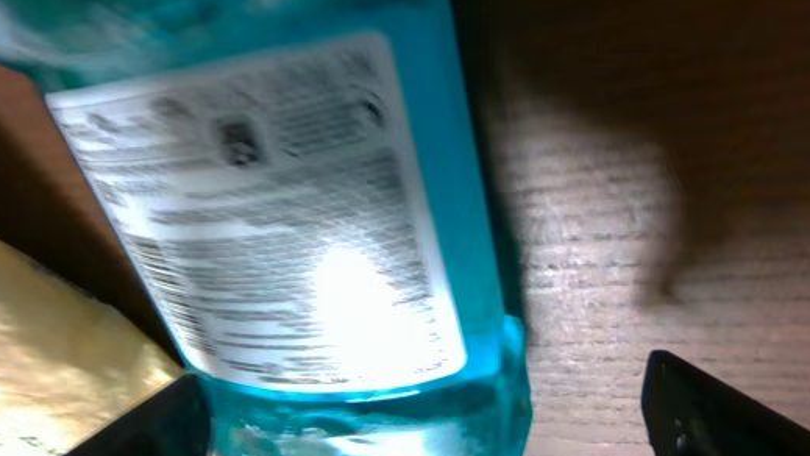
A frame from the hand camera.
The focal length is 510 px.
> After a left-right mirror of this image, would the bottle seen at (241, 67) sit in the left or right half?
right
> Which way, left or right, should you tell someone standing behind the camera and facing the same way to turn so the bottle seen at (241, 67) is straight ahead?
left
